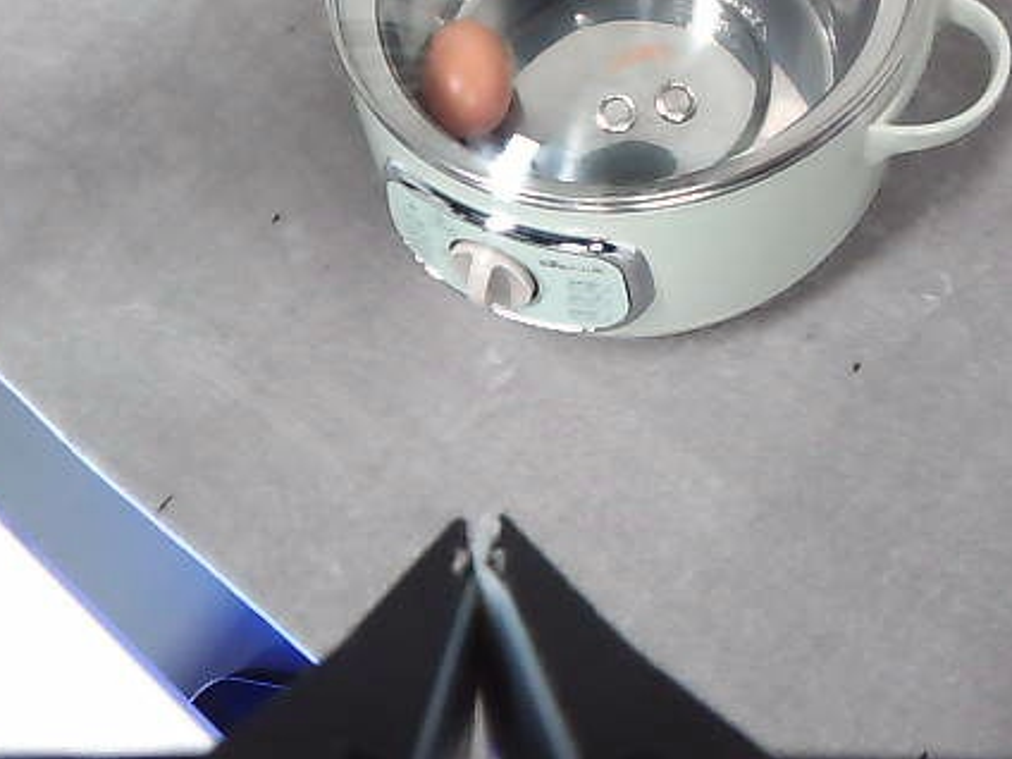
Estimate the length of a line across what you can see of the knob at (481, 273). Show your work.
Real size ≈ 3.7 cm
Edge pixels: (452, 259), (534, 299)
Apparent size = √((534 - 452)² + (299 - 259)²) = 91 px
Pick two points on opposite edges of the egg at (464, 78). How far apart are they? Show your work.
Real size ≈ 4.0 cm
Edge pixels: (423, 78), (511, 78)
Apparent size = 511 - 423 = 88 px
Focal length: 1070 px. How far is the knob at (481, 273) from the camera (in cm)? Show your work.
Depth = focal length × real size / apparent size = 1070 × 3.7 / 91 = 43.5 cm
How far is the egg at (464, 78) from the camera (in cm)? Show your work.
Depth = focal length × real size / apparent size = 1070 × 4.0 / 88 = 48.6 cm
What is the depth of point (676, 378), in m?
0.500
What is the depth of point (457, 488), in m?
0.495
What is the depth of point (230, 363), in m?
0.535
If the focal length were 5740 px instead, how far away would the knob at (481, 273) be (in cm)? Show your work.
Depth = focal length × real size / apparent size = 5740 × 3.7 / 91 = 233.4 cm
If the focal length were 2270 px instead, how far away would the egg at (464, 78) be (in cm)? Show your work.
Depth = focal length × real size / apparent size = 2270 × 4.0 / 88 = 103.2 cm
